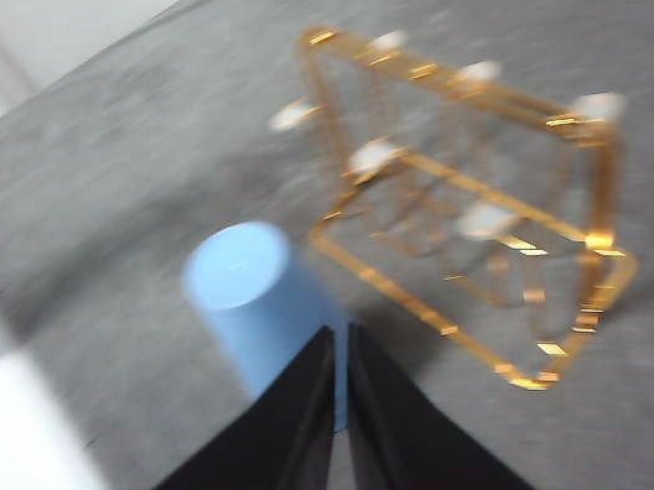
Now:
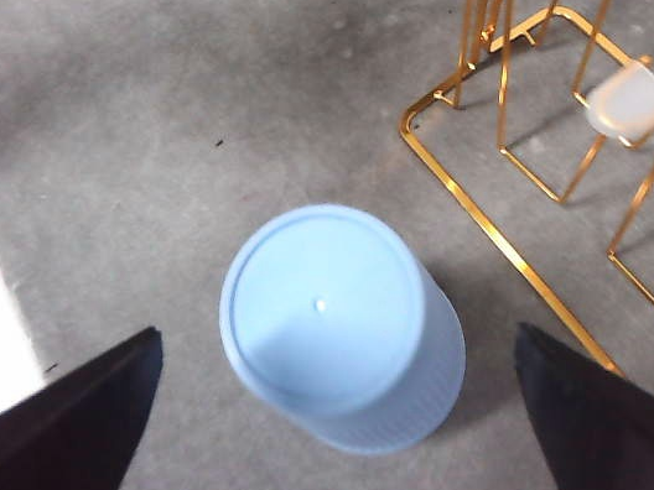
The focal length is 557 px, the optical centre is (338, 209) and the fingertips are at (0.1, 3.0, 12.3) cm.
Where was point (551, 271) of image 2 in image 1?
[422, 295]
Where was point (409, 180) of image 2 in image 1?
[319, 267]
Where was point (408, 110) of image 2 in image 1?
[314, 226]
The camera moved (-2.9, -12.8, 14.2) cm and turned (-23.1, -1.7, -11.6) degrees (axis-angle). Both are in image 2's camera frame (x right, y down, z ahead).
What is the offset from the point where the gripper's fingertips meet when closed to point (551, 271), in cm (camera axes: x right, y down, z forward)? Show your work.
Match in image 1: (422, 295)
Lens distortion: small
Without the rotation = (422, 295) rotated by (23.1, 1.7, 11.6) degrees = (444, 86)
Shift in y = 86 - 271 = -185 px
Pixels from centre = 86 - 209 = -123 px
Depth = (focal length * move down - pixels from centre * move ahead) / shift = (557 * (-12.8) - (-123) * 14.2) / (-185) = (-7129.6 - (-1746.6)) / (-185) = -5383 / (-185) = 29.1 cm
Right of the camera = (x - centre x) * depth / focal length = (551 - 338) * 29.1 / 557 = 11.1 cm
Down from the camera = (y - centre y) * depth / focal length = (271 - 209) * 29.1 / 557 = 3.2 cm
Offset = (right, down, depth) - fingertips = (11.1, 3.2, 29.1) - (0.1, 3.0, 12.3) = (11.0, 0.2, 16.8) cm
Between the fingers? no
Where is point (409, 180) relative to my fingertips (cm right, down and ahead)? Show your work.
Match in image 1: (319, 267)
Lens distortion: small
Without the rotation = (319, 267) rotated by (23.1, 1.7, 11.6) degrees = (347, 35)
Shift in y = 35 - 180 = -145 px
Pixels from centre = 35 - 209 = -174 px
Depth = (focal length * move down - pixels from centre * move ahead) / shift = (557 * (-12.8) - (-174) * 14.2) / (-145) = (-7129.6 - (-2470.8)) / (-145) = -4658.8 / (-145) = 32.1 cm
Right of the camera = (x - centre x) * depth / focal length = (409 - 338) * 32.1 / 557 = 4.1 cm
Down from the camera = (y - centre y) * depth / focal length = (180 - 209) * 32.1 / 557 = -1.7 cm
Offset = (right, down, depth) - fingertips = (4.1, -1.7, 32.1) - (0.1, 3.0, 12.3) = (4.0, -4.7, 19.8) cm
Between the fingers? no
